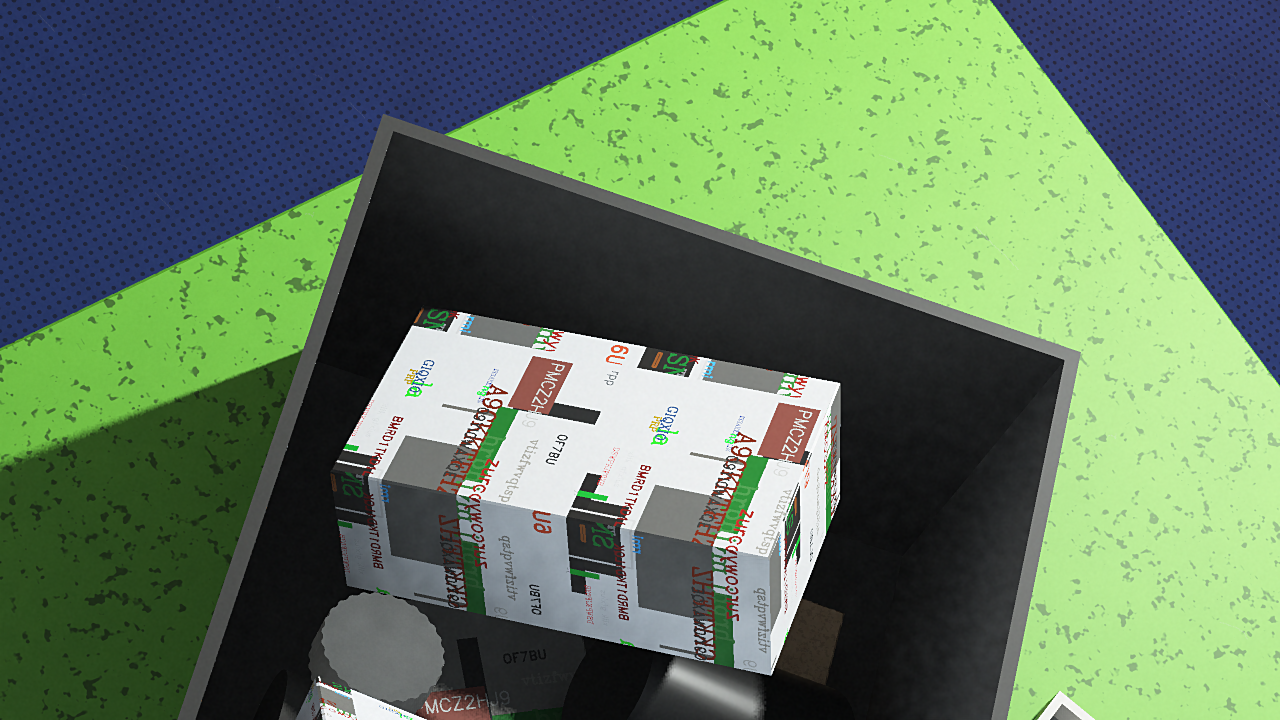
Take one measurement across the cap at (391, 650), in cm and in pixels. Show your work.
Physical size ≈ 5.1 cm
Endpoints: (320, 627), (441, 667)
Apparent size = √((441 - 320)² + (667 - 627)²) = 127 px
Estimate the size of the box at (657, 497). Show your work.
Physical size ≈ 19.3 cm
Endpoints: (351, 433), (825, 533)
Apparent size = √((825 - 351)² + (533 - 433)²) = 484 px
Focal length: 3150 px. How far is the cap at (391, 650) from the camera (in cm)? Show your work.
Distance from the camera = focal length × physical size / apparent size = 3150 × 5.1 / 127 = 126.5 cm
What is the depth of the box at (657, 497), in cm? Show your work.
Distance from the camera = focal length × physical size / apparent size = 3150 × 19.3 / 484 = 125.6 cm
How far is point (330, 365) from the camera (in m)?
1.447
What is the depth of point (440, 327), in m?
1.279
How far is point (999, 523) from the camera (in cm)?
130.2
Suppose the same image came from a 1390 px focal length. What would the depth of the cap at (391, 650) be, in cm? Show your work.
Distance from the camera = focal length × physical size / apparent size = 1390 × 5.1 / 127 = 55.8 cm
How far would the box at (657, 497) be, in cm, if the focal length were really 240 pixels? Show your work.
Distance from the camera = focal length × physical size / apparent size = 240 × 19.3 / 484 = 9.6 cm
